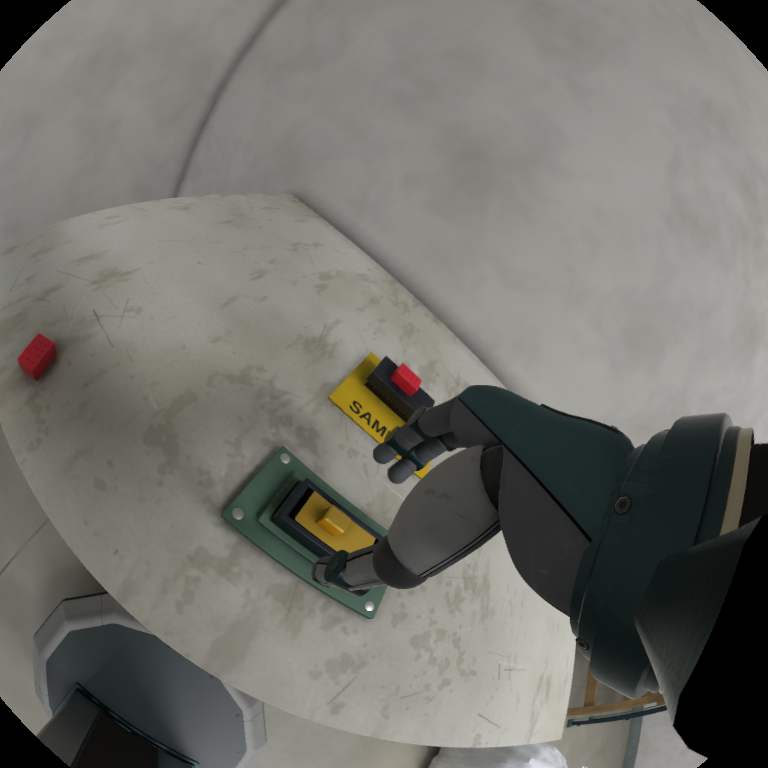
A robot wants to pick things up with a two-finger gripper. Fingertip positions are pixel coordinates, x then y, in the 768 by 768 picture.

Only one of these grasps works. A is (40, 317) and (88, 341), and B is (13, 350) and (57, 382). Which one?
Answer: B

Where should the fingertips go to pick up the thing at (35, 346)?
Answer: [[12, 387], [66, 338]]

